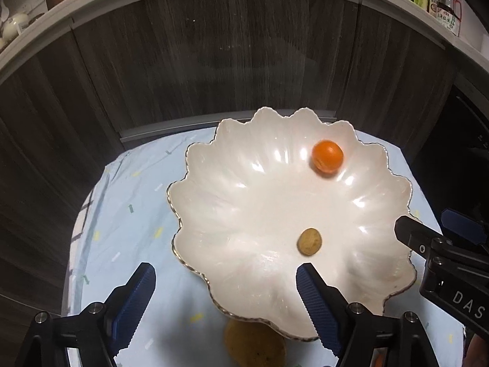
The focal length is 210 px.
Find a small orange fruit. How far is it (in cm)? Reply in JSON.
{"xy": [328, 156], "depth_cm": 23.9}
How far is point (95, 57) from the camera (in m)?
0.288
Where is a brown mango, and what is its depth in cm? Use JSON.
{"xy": [256, 352], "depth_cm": 15.0}
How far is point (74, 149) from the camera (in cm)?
48.3
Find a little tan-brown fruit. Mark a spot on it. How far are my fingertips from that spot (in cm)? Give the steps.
Where the fingertips would meet: at (224, 264), depth ~ 13.1 cm
Little tan-brown fruit: at (310, 242), depth ~ 20.4 cm
Ahead = object depth - fingertip depth = 20.4 - 13.1 = 7.3 cm
Right of the fingertips ~ 8.8 cm
Down from the fingertips ~ -0.1 cm
Distance = sqrt(ahead**2 + right**2 + down**2) = sqrt(7.3**2 + 8.8**2 + (-0.1)**2) = 11.4 cm
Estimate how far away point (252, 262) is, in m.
0.219
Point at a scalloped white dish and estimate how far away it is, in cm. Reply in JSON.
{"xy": [263, 199], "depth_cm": 26.2}
